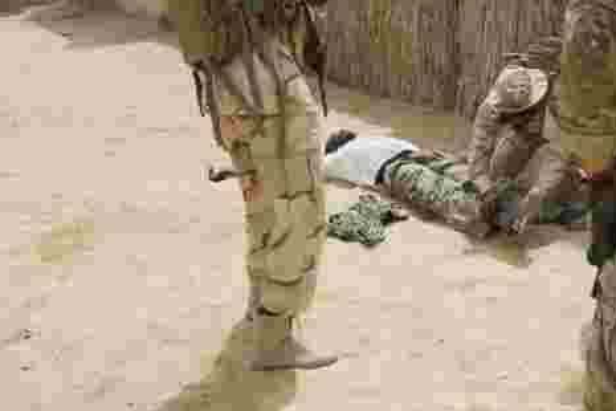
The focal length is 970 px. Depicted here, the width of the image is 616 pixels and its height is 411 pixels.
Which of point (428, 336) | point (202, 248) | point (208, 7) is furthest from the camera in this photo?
point (202, 248)

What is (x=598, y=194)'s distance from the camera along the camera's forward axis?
200 centimetres

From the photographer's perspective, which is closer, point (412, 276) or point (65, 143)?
point (412, 276)

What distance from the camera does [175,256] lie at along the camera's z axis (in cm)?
521

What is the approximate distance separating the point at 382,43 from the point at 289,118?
5.94 metres

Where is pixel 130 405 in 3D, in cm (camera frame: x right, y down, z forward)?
(-64, 73, 371)

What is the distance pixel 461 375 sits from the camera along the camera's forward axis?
12.3 feet

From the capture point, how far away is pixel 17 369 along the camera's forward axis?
4086 mm

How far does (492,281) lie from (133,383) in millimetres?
1784

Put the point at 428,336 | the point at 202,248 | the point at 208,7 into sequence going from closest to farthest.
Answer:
the point at 208,7 < the point at 428,336 < the point at 202,248

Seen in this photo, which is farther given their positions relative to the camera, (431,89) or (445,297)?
(431,89)

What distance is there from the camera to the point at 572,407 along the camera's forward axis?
137 inches

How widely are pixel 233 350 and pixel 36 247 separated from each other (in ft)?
6.16

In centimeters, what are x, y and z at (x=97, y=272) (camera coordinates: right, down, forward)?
(-104, 33, 503)

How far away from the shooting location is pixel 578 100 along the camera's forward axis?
6.02 ft

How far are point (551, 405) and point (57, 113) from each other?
636cm

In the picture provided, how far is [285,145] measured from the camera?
353 cm

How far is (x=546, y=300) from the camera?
14.6 feet

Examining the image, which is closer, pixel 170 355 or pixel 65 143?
pixel 170 355

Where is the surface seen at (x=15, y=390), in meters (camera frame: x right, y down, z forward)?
(-1.11, 0.71, 3.93)

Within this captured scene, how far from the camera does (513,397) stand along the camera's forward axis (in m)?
3.59

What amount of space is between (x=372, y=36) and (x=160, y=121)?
2.30 metres

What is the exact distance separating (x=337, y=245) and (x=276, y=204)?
5.54 ft
